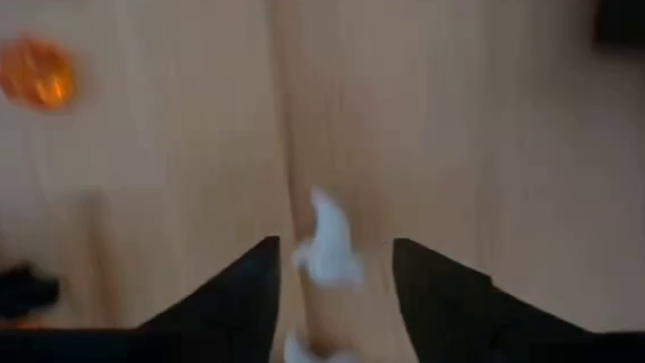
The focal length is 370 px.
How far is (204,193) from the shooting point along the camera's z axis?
13.5 centimetres

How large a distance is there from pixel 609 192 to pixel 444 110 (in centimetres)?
6.8

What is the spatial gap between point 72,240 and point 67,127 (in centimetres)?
4.2

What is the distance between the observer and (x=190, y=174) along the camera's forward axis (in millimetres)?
134

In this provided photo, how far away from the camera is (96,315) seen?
139mm

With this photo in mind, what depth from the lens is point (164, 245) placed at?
13.7cm

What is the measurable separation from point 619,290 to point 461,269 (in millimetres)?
100

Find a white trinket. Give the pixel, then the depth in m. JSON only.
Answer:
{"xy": [327, 252], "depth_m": 0.137}

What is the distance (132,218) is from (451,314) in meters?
0.116

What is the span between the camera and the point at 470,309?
67 millimetres

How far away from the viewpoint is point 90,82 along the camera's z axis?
130 millimetres

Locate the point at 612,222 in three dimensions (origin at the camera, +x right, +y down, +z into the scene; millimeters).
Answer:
(106, 15, 137)

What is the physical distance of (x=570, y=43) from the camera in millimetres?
130

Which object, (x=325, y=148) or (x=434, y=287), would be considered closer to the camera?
(x=434, y=287)

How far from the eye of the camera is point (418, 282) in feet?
0.293

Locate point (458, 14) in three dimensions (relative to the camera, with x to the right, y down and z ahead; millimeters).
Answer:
(46, -57, 129)

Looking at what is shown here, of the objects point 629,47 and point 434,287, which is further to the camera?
point 629,47
